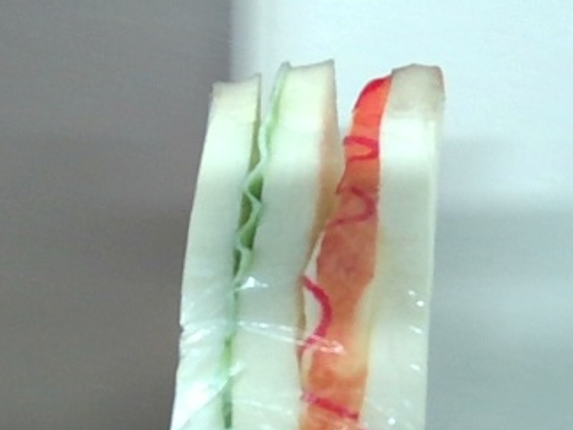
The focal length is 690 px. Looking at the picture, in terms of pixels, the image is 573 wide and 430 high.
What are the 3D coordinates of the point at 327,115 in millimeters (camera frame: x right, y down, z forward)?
(8, -18, 125)

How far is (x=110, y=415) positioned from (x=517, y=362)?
0.554ft

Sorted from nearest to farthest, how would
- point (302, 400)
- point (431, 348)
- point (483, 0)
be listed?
point (302, 400) < point (483, 0) < point (431, 348)

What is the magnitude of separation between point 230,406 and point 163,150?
0.554 feet

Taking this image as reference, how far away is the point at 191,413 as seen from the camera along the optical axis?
0.111 metres

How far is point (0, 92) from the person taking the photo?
0.869 ft

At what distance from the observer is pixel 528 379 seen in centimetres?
26.9

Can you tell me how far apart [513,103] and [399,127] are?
5.69 inches

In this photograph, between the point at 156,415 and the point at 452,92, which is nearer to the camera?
the point at 452,92

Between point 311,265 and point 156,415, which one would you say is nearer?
point 311,265

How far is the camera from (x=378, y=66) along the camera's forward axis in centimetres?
25.1

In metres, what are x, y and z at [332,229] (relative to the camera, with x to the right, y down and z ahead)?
(0.008, 0.003, 0.118)

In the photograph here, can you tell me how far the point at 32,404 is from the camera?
0.287m

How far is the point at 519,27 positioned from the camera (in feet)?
0.807

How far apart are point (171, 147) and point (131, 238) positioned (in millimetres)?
39

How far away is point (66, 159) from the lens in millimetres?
268

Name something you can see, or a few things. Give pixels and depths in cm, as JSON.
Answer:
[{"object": "sandwich", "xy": [305, 390], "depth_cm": 10.8}]

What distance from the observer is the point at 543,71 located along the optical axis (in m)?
0.248
